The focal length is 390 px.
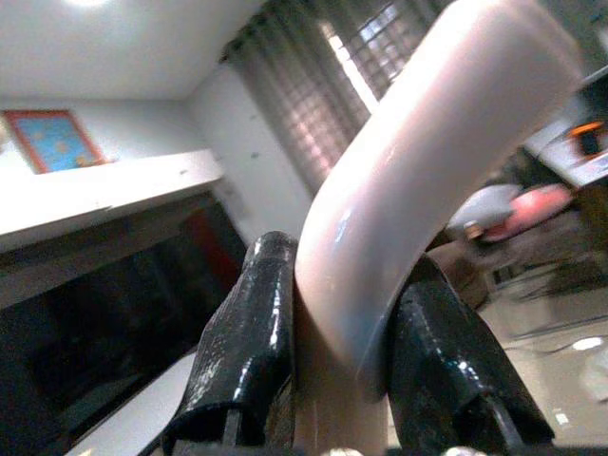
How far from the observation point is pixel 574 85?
0.06 metres

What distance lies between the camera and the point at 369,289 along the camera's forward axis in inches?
2.60

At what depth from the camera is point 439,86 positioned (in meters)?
0.06

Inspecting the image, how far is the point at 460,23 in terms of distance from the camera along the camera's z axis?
0.208 feet

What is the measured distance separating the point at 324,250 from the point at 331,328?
0.01 meters

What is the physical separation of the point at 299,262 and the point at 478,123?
39mm

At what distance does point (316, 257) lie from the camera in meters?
0.07

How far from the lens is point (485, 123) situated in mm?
63

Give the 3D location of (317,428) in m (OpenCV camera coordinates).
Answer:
(0.002, 0.040, 0.074)

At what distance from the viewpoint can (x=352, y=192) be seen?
6.6 cm

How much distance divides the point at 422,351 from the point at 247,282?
3.1cm

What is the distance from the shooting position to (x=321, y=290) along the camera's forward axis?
0.07 metres

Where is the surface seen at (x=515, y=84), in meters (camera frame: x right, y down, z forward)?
(0.034, -0.023, 0.062)

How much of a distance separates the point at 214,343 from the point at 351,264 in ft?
0.08

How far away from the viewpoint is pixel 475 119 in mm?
63

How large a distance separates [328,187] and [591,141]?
3.626 ft

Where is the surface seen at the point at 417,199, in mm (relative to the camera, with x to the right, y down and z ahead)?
(19, -4, 65)

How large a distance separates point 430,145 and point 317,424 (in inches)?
2.17
